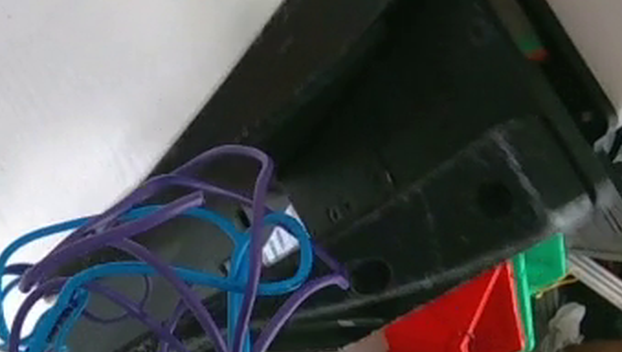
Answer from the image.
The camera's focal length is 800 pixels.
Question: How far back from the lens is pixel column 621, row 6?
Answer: 14.9 centimetres.

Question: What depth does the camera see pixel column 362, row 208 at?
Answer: 17.7 centimetres.

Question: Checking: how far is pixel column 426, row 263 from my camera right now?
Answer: 16.6 centimetres.

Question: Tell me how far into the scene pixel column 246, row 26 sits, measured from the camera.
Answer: 50.6 centimetres.

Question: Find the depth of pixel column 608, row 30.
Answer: 15.4 centimetres.

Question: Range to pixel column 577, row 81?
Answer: 16.2 centimetres.

